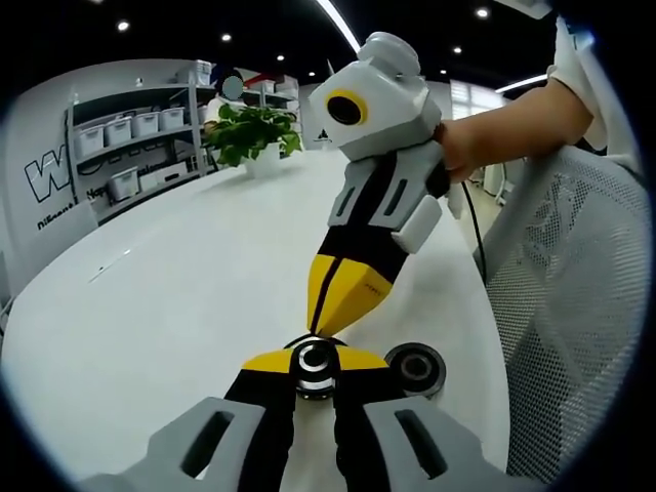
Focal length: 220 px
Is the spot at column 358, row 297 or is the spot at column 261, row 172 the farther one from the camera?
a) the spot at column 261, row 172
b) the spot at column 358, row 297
a
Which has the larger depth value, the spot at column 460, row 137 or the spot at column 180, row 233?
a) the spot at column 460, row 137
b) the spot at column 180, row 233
b
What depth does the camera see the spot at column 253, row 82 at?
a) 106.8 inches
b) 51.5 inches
a
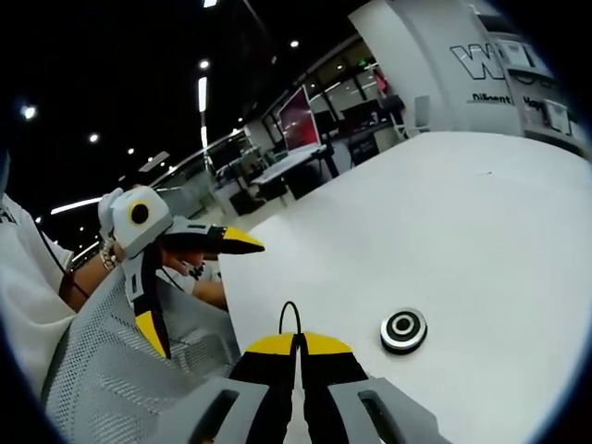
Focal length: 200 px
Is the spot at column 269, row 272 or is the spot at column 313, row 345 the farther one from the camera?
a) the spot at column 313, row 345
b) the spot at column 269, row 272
b
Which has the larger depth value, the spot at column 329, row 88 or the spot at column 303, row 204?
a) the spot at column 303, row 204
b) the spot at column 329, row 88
b
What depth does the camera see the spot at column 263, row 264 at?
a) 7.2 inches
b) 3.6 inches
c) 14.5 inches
c
